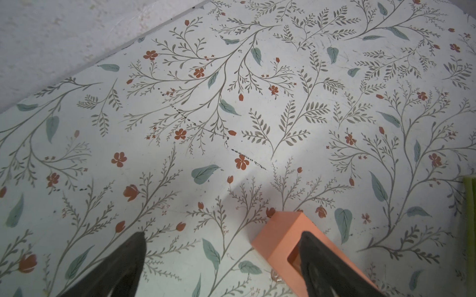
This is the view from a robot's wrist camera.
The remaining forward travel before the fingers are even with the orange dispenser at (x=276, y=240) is 1.9 centimetres.
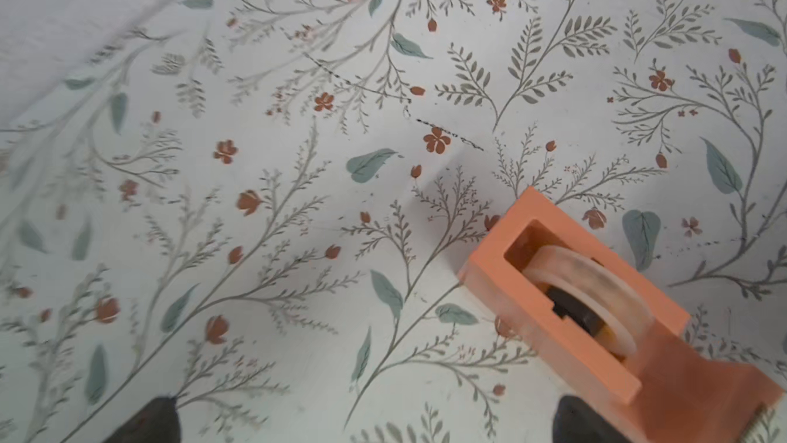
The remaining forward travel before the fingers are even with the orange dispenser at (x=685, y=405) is 3.5 centimetres.
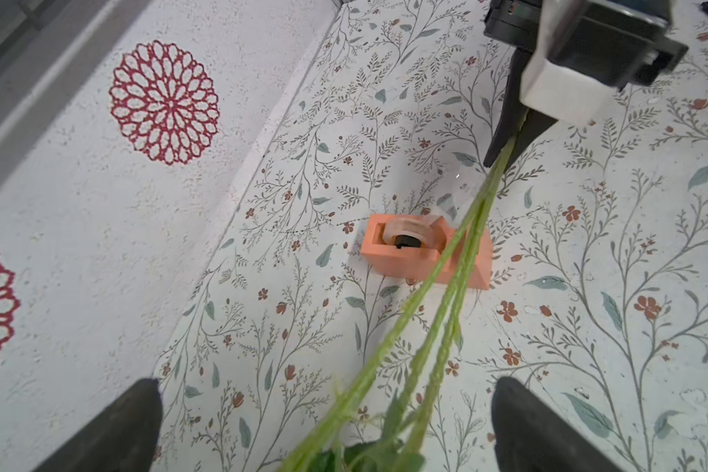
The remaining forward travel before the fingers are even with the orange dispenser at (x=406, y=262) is 21.1 centimetres.
